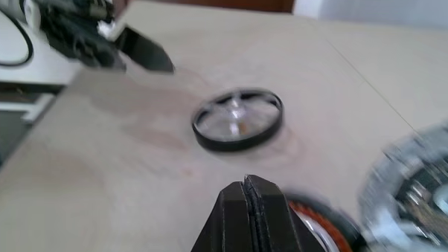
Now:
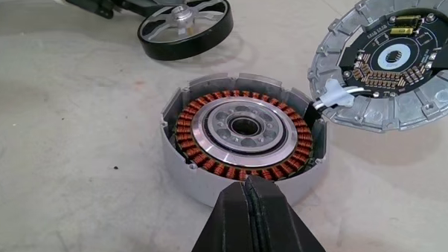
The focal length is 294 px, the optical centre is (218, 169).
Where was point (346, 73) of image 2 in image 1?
[403, 208]
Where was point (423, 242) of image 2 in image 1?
out of view
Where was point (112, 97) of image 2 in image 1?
[161, 186]
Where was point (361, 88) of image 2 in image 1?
[418, 230]
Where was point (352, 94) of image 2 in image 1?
[408, 235]
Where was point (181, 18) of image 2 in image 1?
[234, 114]
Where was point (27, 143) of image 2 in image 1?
[76, 228]
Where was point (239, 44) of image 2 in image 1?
[287, 137]
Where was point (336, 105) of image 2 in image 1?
[389, 244]
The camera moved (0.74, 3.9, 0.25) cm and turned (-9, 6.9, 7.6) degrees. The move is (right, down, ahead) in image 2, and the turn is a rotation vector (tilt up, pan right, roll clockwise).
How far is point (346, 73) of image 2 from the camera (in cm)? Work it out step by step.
Match in image 1: (403, 208)
Lens distortion: small
Without the rotation = (403, 208) rotated by (9, -6.9, -7.6) degrees = (357, 140)
Parallax in y = 140 − 73 = 67 px
Pixels from centre = 140 − 169 = -29 px
Depth = (focal length × move down − pixels from centre × move ahead) ÷ parallax = (294 × 3.9 − (-29) × 0.25) ÷ 67 = (1146.6 − (-7.25)) ÷ 67 = 1153.85 ÷ 67 = 17.2 cm
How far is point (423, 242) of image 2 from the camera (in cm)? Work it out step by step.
Match in image 1: out of view, so can't triangulate
Estimated depth ≈ 14.9 cm
